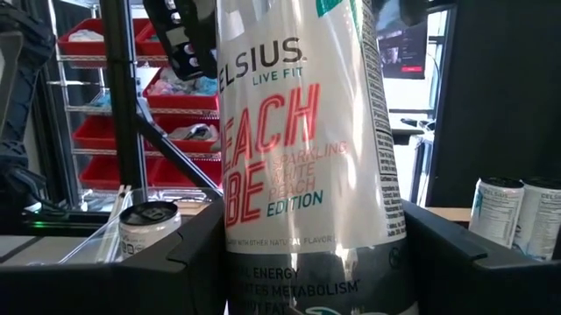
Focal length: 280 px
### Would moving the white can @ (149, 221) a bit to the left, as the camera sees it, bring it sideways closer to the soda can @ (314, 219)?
No.

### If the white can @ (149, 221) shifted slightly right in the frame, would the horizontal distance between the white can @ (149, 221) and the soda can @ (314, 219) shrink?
Yes.

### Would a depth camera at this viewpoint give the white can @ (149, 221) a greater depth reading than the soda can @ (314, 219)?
Yes.

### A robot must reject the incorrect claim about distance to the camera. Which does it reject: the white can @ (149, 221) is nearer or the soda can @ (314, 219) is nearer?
The white can is nearer.

